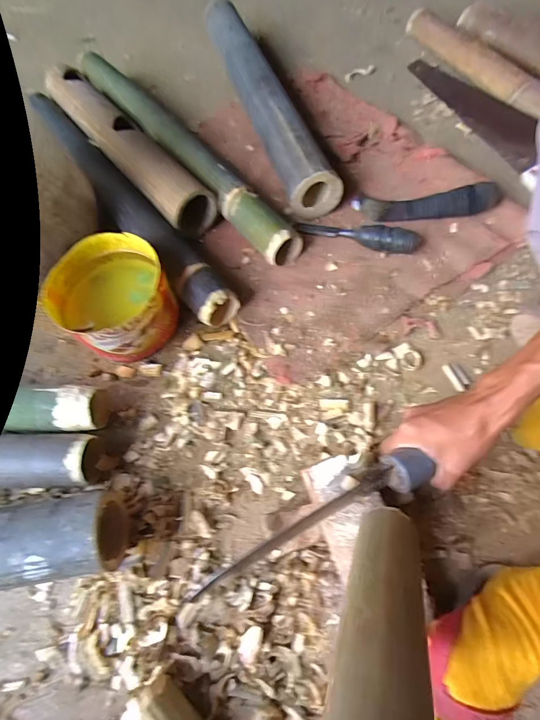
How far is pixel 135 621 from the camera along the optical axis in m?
0.400

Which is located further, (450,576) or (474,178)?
(474,178)

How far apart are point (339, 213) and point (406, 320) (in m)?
0.212

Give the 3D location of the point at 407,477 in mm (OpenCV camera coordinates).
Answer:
(131, 112, 362)

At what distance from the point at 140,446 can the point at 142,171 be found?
42.4cm

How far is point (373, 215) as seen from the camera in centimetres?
61.4

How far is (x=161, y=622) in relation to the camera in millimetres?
395

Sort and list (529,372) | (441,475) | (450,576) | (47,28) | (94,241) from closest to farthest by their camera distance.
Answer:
(529,372), (441,475), (450,576), (94,241), (47,28)

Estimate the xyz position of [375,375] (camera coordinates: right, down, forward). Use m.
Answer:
(0.143, 0.020, 0.512)

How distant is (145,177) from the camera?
1.948ft

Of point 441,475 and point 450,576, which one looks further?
point 450,576

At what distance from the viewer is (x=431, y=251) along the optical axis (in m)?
0.569

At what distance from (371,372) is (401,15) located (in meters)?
1.017

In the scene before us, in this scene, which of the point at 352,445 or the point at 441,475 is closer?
the point at 441,475

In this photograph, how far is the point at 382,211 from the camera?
2.010 feet

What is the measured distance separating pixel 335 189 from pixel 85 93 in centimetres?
49.5

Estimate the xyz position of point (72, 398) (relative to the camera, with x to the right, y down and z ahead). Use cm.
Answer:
(-23.6, 4.6, 45.4)

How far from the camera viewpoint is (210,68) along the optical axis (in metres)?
0.815

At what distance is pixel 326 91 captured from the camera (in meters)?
0.771

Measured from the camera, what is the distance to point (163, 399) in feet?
1.691

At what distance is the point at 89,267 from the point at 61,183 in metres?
0.112

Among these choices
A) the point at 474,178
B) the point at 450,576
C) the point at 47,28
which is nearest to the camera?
the point at 450,576

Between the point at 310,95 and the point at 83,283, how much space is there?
58.7 centimetres
